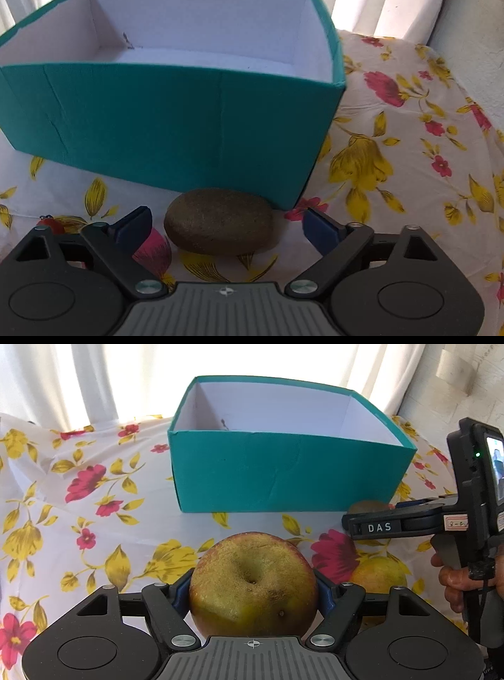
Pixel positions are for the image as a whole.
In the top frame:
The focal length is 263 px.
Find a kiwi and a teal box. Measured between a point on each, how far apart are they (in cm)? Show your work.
Kiwi: pixel (219, 220), depth ≈ 14.3 cm
Teal box: pixel (159, 114), depth ≈ 13.1 cm
Offset across the image ≈ 6.5 cm
Depth offset = 14.3 - 13.1 = 1.2 cm
Distance = sqrt(offset across the image^2 + depth offset^2) = sqrt(6.5^2 + 1.2^2) = 6.6 cm
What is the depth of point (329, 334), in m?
0.039
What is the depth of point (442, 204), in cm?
18.1
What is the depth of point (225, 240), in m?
0.140
